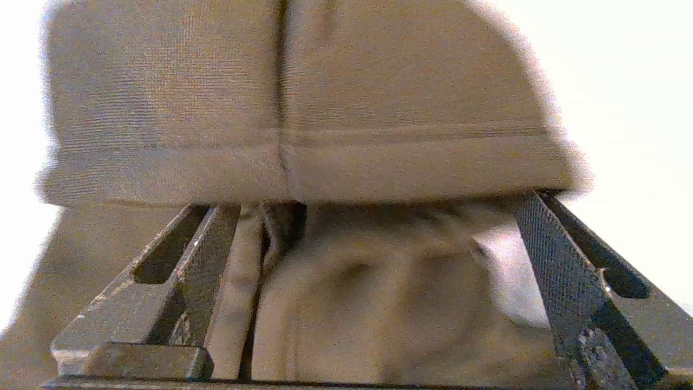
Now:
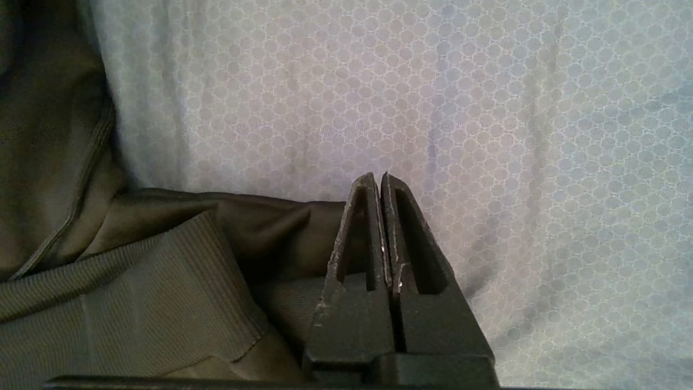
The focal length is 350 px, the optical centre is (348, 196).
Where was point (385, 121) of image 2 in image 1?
out of view
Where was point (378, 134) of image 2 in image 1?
out of view
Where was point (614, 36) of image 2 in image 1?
out of view
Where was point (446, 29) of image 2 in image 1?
out of view
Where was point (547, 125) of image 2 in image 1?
out of view
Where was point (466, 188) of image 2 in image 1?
out of view
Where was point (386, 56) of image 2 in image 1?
out of view
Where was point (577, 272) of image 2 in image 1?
out of view
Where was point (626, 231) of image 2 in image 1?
out of view
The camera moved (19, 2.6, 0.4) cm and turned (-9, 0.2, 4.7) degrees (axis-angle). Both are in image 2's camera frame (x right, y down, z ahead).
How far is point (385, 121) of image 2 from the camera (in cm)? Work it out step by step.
In image 1: out of view, so can't triangulate
Estimated depth ~ 18.2 cm
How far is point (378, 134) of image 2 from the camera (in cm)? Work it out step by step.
In image 1: out of view, so can't triangulate
Estimated depth ~ 18.3 cm
